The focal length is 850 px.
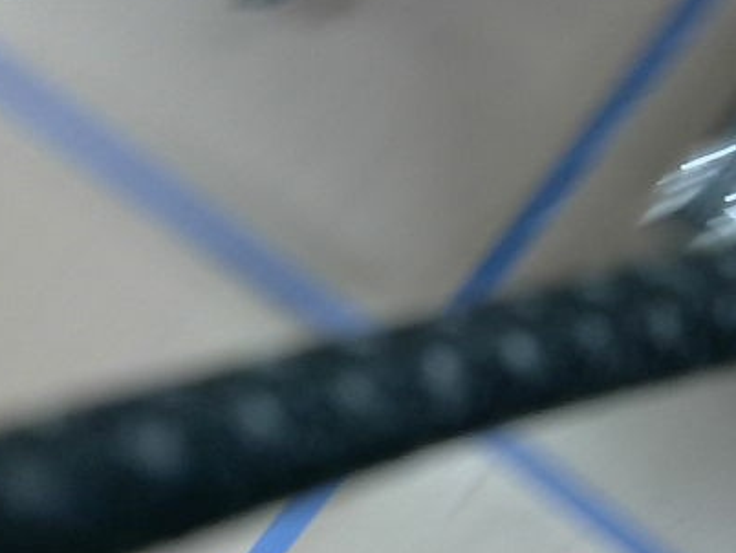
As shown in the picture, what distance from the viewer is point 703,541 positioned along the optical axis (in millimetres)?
270

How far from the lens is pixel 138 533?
161 millimetres

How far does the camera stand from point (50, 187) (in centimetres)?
29.3

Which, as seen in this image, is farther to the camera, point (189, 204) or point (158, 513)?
point (189, 204)

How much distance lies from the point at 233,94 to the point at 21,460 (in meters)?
0.156

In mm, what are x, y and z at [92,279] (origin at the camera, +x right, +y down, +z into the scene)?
(-91, 1, 294)

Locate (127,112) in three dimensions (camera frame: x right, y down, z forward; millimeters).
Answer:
(-78, -53, 288)

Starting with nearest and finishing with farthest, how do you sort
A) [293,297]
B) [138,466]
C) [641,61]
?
[138,466] → [641,61] → [293,297]

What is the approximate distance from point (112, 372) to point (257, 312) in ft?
0.177

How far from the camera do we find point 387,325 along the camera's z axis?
26.7 cm

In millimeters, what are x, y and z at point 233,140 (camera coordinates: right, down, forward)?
(-43, -44, 283)

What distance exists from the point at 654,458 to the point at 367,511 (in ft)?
0.321

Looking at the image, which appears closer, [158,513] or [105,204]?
[158,513]

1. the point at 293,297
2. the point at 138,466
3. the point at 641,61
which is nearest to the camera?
the point at 138,466

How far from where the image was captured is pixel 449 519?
0.926ft

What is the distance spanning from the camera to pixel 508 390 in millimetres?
184

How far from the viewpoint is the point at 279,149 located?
0.924ft

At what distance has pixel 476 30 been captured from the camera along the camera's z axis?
0.270m

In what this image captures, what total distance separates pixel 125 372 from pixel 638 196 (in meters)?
0.180

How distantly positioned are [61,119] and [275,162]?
0.072 metres

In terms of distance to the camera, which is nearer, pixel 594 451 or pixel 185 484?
pixel 185 484

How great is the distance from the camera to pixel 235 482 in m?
0.167

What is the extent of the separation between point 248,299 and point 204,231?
0.026m
